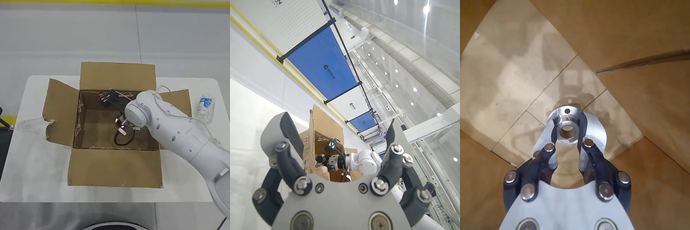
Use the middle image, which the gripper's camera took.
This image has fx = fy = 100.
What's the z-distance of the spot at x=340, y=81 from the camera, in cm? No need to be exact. About 258 cm
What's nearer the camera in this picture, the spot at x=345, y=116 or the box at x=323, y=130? The box at x=323, y=130
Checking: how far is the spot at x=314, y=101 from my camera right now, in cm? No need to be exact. About 245 cm
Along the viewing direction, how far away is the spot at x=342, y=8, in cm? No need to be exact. About 762 cm
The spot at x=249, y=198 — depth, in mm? About 257 mm
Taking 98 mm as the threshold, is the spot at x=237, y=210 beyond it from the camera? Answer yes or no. Yes
